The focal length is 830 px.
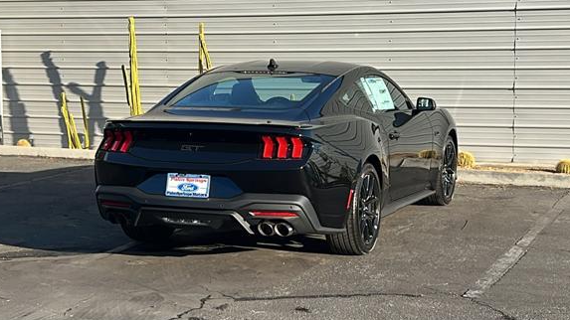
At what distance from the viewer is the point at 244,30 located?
12.7m

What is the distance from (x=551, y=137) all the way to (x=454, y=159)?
3022 millimetres

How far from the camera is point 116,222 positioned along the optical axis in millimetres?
6235

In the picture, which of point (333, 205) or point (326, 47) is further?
point (326, 47)

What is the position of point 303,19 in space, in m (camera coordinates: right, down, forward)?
(0.28, -2.09, 12.36)

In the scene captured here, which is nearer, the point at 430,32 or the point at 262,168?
the point at 262,168

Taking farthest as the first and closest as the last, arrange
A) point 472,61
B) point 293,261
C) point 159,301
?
point 472,61 > point 293,261 > point 159,301

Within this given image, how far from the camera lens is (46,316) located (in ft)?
16.3

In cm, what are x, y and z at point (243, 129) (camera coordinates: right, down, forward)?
(-29, -21, 570)

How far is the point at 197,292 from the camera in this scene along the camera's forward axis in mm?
5440

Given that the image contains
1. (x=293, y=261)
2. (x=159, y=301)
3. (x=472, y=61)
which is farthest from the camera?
(x=472, y=61)

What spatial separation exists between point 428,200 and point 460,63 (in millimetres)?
3723

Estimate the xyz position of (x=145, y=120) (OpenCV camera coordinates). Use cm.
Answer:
(-101, -28, 602)

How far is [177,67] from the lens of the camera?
13.1 metres

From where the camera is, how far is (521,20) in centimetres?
1130

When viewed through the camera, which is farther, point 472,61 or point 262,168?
point 472,61

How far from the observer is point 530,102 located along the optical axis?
11.4m

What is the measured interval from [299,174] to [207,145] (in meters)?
0.70

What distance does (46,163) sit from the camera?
39.0 feet

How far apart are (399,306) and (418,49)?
7212 mm

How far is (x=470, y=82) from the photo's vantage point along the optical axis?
459 inches

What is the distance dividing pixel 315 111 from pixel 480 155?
612 cm

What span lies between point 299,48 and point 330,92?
605cm
